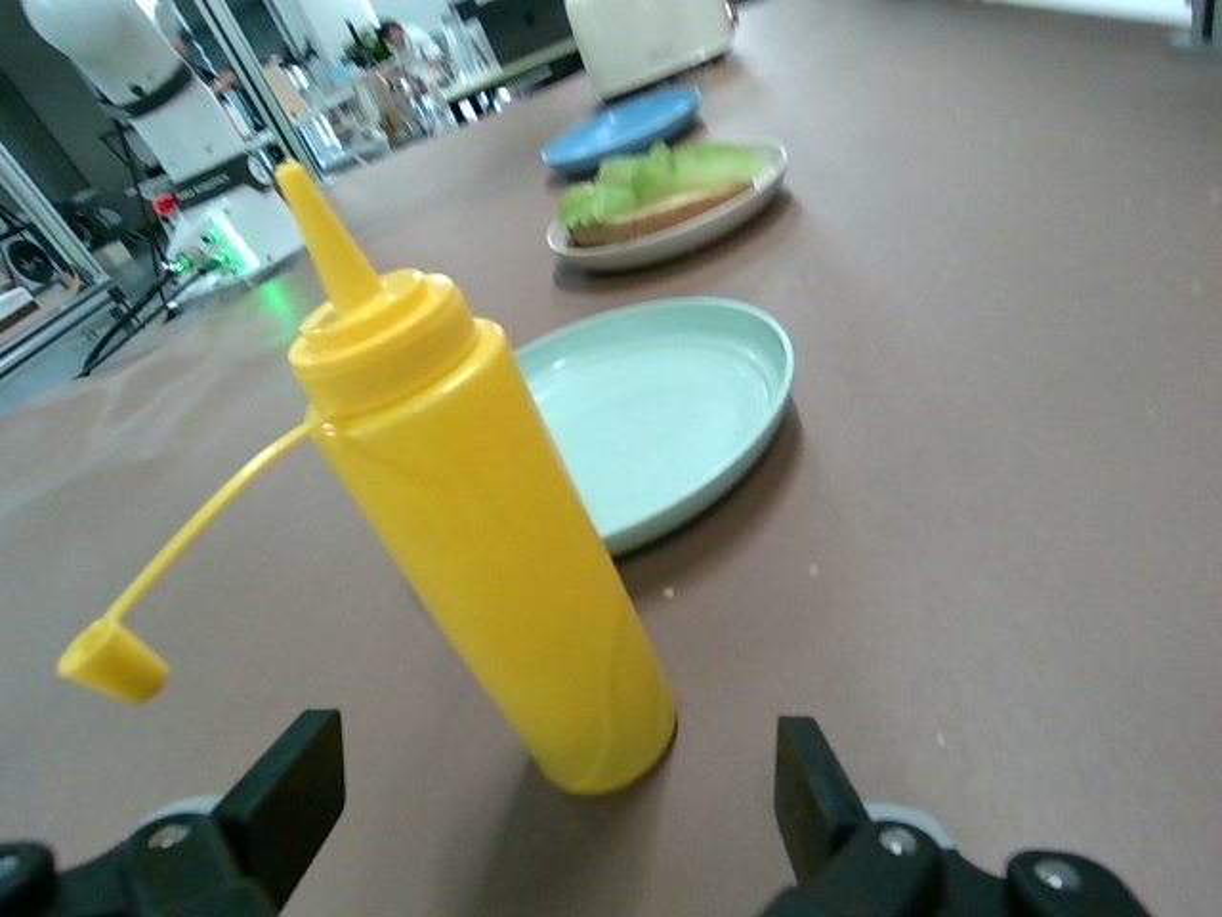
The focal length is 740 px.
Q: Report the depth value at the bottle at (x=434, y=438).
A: 5.7 inches.
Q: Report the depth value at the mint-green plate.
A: 14.8 inches.
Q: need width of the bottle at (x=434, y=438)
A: 1.7 inches.
